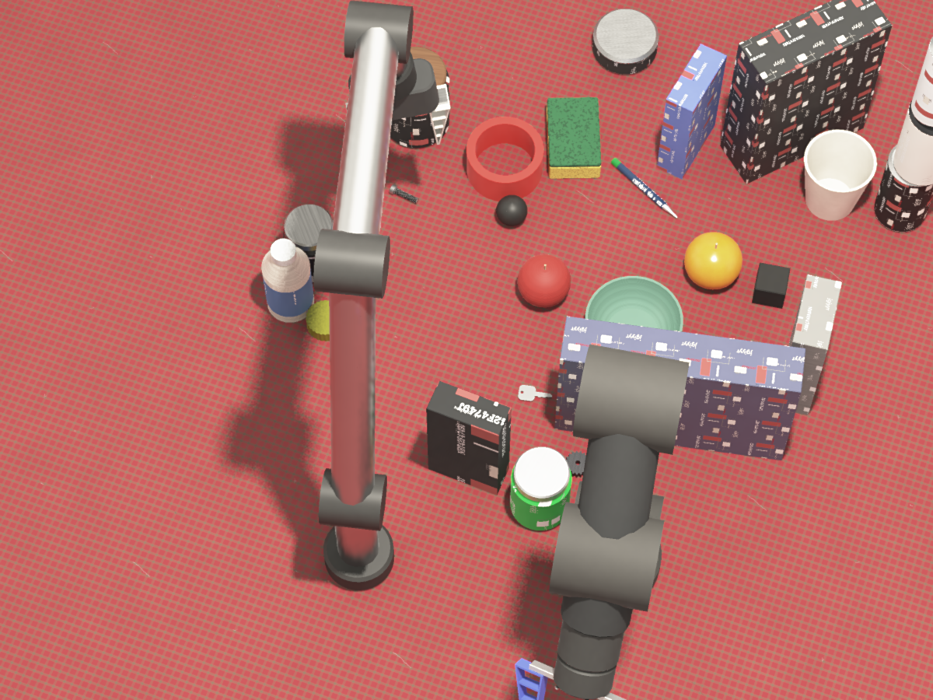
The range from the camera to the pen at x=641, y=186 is 305 cm.
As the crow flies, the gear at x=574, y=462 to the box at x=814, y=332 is 33 cm.
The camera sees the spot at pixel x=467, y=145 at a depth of 303 cm.
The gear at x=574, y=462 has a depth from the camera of 288 cm.
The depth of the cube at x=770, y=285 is 295 cm.
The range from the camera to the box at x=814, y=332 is 277 cm.
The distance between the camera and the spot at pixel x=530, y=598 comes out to 281 cm.
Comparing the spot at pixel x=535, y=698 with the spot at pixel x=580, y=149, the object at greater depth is the spot at pixel x=580, y=149.
